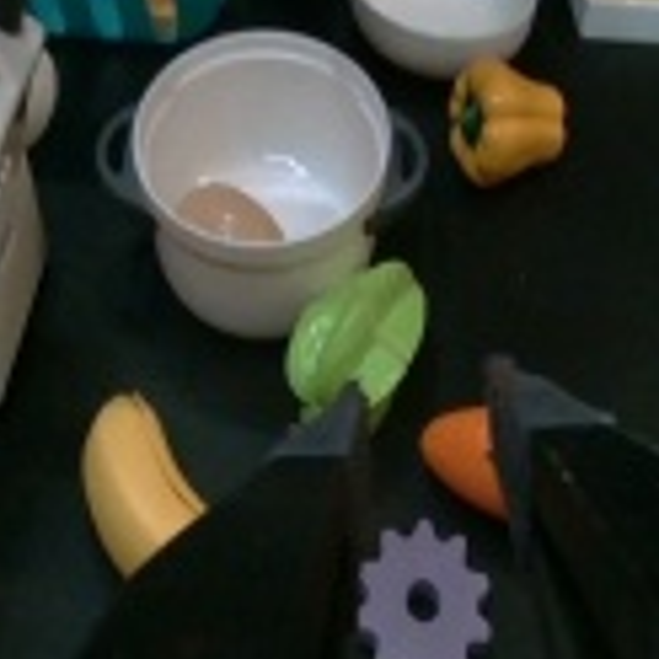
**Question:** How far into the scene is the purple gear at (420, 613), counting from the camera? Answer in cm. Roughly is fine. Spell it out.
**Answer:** Thirty-three centimetres.

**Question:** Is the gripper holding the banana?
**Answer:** No, it isn't.

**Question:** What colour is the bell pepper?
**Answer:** The bell pepper is yellow-orange with a green stem.

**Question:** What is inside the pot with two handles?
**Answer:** A brown, egg-like object is inside the pot.

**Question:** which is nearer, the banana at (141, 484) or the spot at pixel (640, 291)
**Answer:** The banana at (141, 484).

